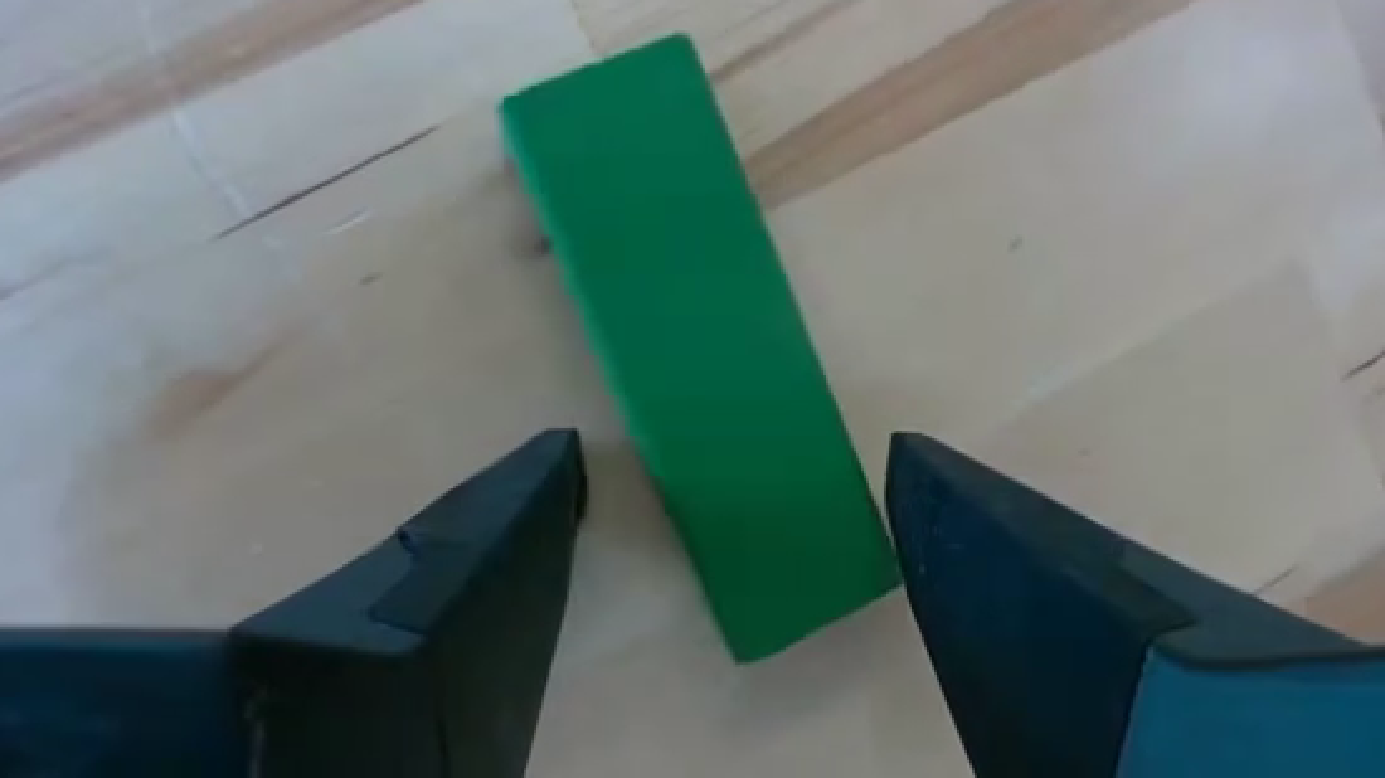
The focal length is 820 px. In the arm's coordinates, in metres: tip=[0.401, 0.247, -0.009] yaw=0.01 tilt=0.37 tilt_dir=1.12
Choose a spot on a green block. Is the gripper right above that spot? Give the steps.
Green block: at (618, 132)
Spot straight below the gripper: (745, 474)
Error right in the picture ≈ -0.019 m
Error up in the picture ≈ 0.041 m
Picture right, in the arm's axes = (cos(yaw), sin(yaw)) = (cos(0.01), sin(0.01)) = (1.000, 0.010)
Picture up, in the arm's axes = (-sin(yaw), cos(yaw)) = (-0.010, 1.000)
Move = error right × picture right + error up × picture up = -0.019 × (1.000, 0.010) + 0.041 × (-0.010, 1.000) = (-0.019, 0.041) m
New position = tip + move = (0.401, 0.247) + (-0.019, 0.041) = (0.382, 0.288) m
Length of the move = √((-0.019)² + 0.041²) = 0.045 m
Lined up (within 0.02 m)? 0.045 ≥ 0.02, so no
